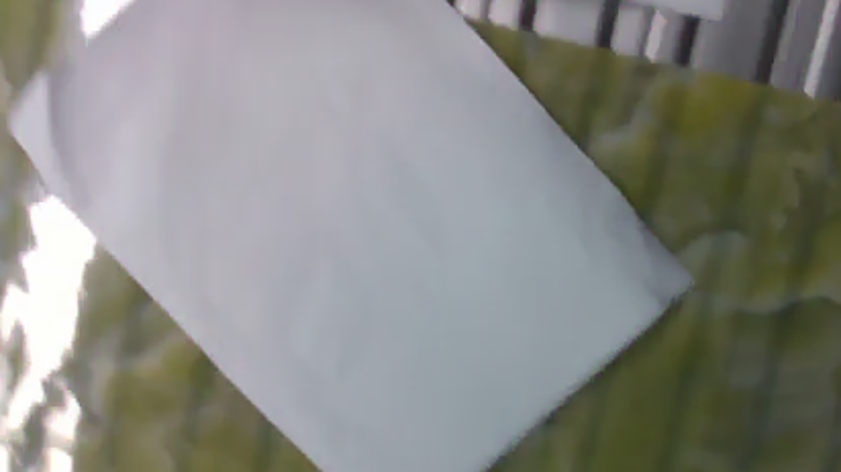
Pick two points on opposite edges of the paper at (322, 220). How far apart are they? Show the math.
Physical span ≈ 20.0 cm
Edges: (194, 337), (498, 61)
Span in pixels = √((498 - 194)² + (337 - 61)²) = 411 px
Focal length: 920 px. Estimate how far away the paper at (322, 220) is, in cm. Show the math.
Distance from the camera = focal length × physical span / span in pixels = 920 × 20.0 / 411 = 44.8 cm
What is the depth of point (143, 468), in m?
0.460
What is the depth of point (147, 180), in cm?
44.9
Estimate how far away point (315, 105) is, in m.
0.446
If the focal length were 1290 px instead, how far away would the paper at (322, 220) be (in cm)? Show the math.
Distance from the camera = focal length × physical span / span in pixels = 1290 × 20.0 / 411 = 62.8 cm
